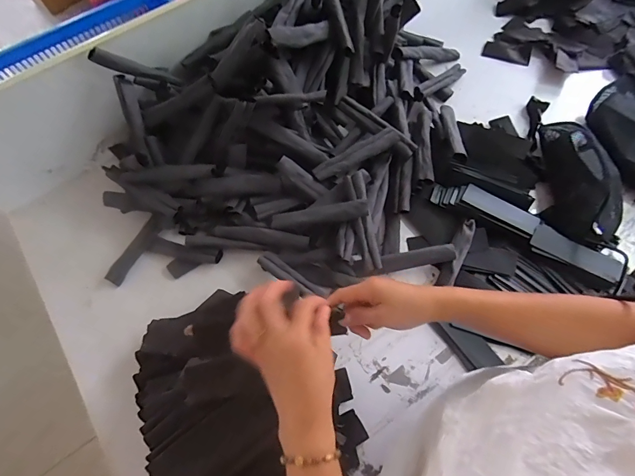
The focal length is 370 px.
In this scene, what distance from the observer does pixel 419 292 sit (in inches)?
17.55

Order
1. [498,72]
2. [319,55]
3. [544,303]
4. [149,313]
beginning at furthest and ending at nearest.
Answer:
[498,72] → [319,55] → [149,313] → [544,303]

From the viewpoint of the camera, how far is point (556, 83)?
92.6 centimetres

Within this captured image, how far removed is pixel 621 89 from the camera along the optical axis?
832 millimetres

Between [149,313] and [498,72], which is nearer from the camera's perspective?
[149,313]

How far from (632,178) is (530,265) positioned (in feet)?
0.988

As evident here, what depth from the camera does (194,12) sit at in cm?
77.2

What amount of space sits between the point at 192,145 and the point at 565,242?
0.740 m

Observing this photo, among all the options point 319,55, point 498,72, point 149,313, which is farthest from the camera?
point 498,72

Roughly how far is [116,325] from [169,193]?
26.6 centimetres

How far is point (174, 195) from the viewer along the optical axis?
2.416ft

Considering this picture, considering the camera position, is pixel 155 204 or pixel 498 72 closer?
pixel 155 204

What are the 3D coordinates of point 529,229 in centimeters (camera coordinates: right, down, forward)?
(41.1, -1.6, 71.6)

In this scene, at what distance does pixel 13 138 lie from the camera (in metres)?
0.726

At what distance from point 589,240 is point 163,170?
32.09 inches

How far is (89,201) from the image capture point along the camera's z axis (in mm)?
867

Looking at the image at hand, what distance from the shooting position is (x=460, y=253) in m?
0.719

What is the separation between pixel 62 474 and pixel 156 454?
1.106 metres

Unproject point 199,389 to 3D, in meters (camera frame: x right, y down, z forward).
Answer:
(-0.165, 0.213, 0.517)

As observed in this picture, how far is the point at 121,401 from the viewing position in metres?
0.611

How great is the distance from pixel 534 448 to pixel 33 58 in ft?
4.426

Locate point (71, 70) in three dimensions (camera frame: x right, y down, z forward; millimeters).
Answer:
(-464, -317, 698)

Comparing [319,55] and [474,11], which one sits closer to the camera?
[319,55]
